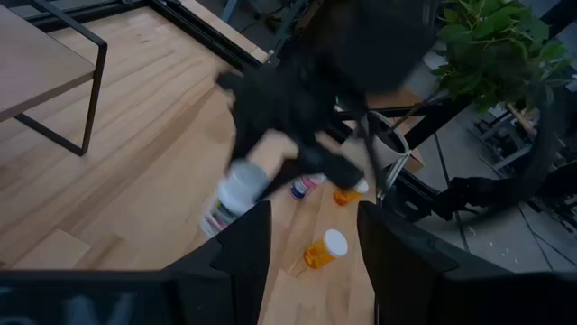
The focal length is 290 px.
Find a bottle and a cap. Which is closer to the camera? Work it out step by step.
Bottle: pixel (245, 181), depth ≈ 29.9 cm
Cap: pixel (334, 238), depth ≈ 46.9 cm
Compare the depths: 29.9 < 46.9
Closer: bottle
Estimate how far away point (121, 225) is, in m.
0.367
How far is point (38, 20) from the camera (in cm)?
47.0
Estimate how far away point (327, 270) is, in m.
0.511
